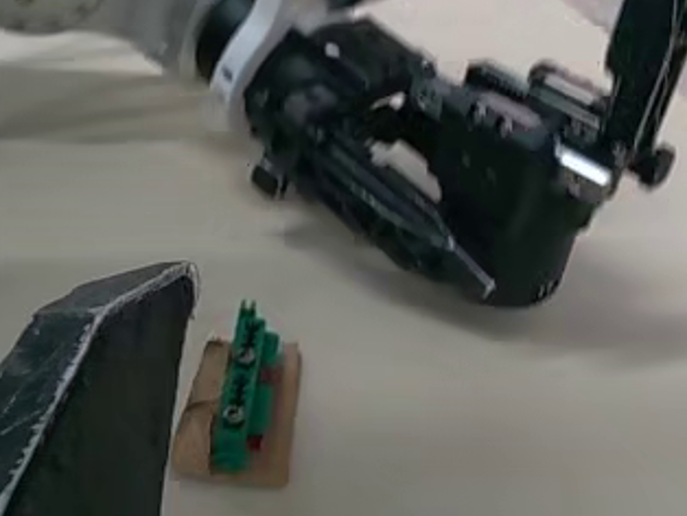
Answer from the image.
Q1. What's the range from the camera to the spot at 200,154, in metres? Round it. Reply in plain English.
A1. The spot at 200,154 sits 0.34 metres from the camera.

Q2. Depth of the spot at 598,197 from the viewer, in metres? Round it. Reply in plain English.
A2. Seen from the camera, the spot at 598,197 lies at a depth of 0.25 metres.

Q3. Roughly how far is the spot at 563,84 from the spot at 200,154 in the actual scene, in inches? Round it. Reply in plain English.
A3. The spot at 563,84 and the spot at 200,154 sit about 6 inches from each other.

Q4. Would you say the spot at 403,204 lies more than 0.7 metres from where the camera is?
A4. No.

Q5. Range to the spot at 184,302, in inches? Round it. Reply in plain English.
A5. The camera sees the spot at 184,302 at a depth of 4 inches.

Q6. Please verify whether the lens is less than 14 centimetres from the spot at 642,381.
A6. No.

